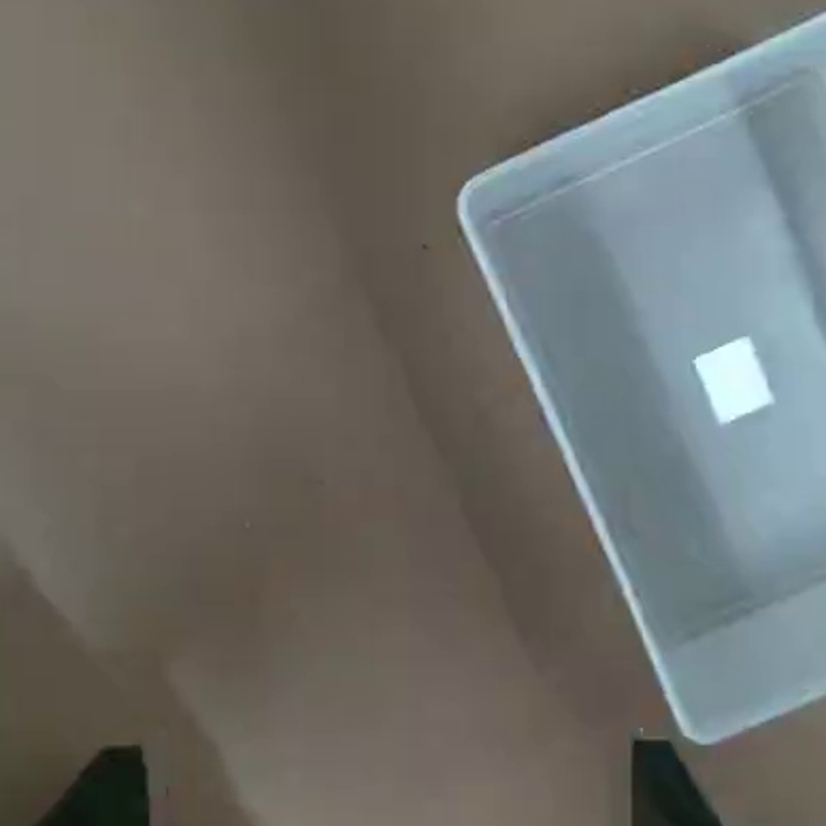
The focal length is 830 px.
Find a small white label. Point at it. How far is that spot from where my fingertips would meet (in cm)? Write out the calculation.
Where the fingertips would meet: pixel (396, 748), depth: about 15.6 cm
Small white label: pixel (733, 380), depth: about 50.4 cm
Ahead = object depth - fingertip depth = 50.4 - 15.6 = 34.8 cm
Right of the fingertips: about 18.7 cm
Down from the fingertips: about -10.3 cm
Distance = sqrt(ahead^2 + right^2 + down^2) = sqrt(34.8^2 + 18.7^2 + (-10.3)^2) = 40.8 cm
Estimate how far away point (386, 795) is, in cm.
55.4
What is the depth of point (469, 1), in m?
0.468
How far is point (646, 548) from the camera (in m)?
0.523
